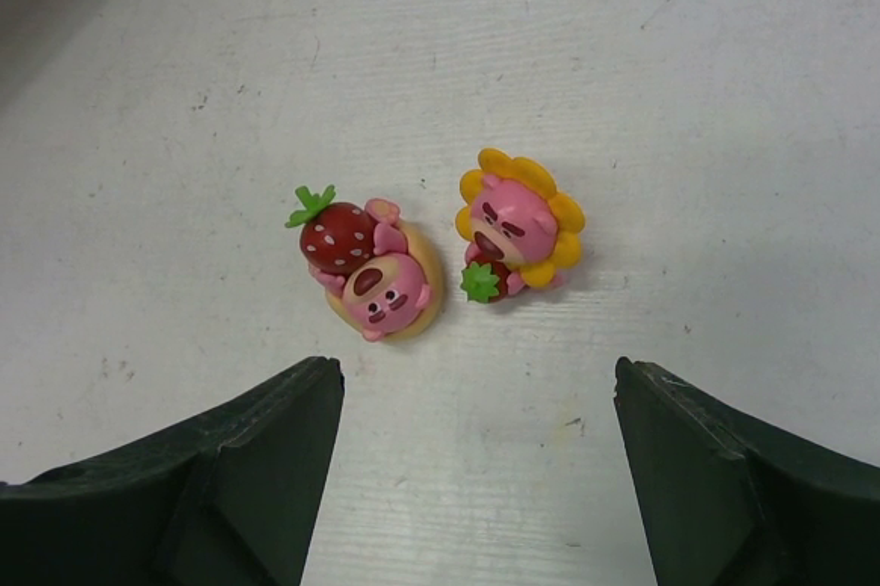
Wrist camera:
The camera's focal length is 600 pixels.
What's the horizontal offset of the strawberry at (337,228) from the tool tip in this view? Give it in inches. Answer in JSON. Count right as positive.
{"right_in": -2.1}
how much do we shift the wrist sideways to center the fingers on the flower toy at (522,225)
Give it in inches. Answer in JSON. Use signs: + is right.
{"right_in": 0.7}
